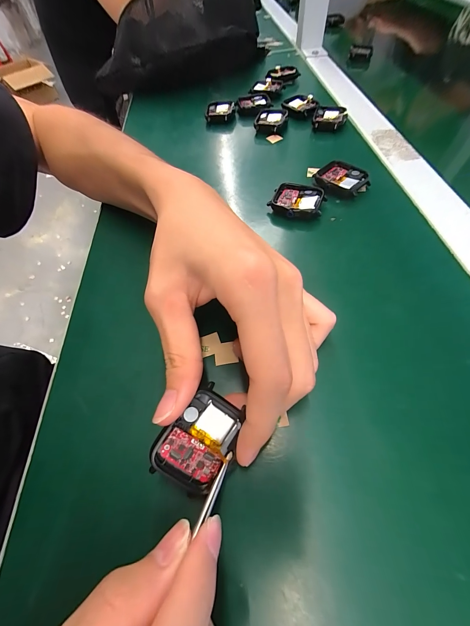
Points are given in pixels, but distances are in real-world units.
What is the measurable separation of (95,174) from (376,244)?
0.823 ft

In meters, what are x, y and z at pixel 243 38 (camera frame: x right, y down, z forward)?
(0.013, -0.405, 0.376)

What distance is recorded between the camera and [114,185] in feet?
0.689

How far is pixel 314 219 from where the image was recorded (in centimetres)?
22.6

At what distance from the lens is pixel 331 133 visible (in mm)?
307

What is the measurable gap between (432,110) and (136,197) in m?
1.532

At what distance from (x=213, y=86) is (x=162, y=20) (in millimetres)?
111

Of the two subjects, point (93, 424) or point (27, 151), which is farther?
point (27, 151)

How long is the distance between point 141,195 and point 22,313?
51.09 inches

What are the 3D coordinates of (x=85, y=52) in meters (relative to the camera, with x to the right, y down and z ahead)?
(-0.413, -0.719, 0.705)

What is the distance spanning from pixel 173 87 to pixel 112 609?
538mm

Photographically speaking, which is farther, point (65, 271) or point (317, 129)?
point (65, 271)

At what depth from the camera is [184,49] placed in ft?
1.161

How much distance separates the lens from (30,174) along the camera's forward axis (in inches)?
9.91

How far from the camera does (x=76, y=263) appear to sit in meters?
1.273

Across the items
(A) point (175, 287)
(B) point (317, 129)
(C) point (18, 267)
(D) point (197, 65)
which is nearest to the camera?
(A) point (175, 287)

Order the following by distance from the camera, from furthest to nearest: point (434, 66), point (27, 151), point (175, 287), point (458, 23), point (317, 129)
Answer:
point (434, 66), point (458, 23), point (317, 129), point (27, 151), point (175, 287)

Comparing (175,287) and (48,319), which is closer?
(175,287)

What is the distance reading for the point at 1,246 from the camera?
1313mm

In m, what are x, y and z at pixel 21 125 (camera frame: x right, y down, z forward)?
(-0.200, -0.176, 0.239)

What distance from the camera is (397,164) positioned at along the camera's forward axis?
0.873ft

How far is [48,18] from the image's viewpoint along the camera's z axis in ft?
2.260

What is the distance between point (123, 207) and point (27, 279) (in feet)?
4.331
